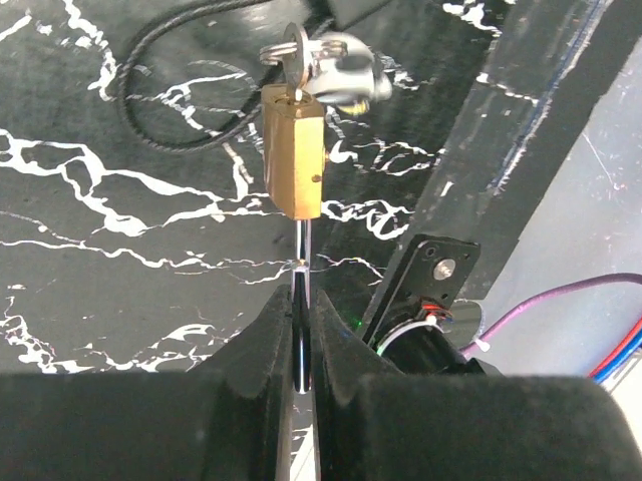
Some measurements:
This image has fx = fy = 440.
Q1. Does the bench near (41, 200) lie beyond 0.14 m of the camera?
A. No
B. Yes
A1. B. Yes

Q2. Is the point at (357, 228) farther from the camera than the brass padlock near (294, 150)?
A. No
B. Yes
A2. B. Yes

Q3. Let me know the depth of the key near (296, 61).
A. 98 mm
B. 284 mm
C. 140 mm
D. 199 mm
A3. A. 98 mm

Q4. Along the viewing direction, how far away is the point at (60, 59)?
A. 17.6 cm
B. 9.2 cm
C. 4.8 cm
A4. A. 17.6 cm

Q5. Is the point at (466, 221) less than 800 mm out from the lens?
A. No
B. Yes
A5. B. Yes

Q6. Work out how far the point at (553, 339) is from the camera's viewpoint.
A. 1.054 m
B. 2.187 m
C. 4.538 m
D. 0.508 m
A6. D. 0.508 m

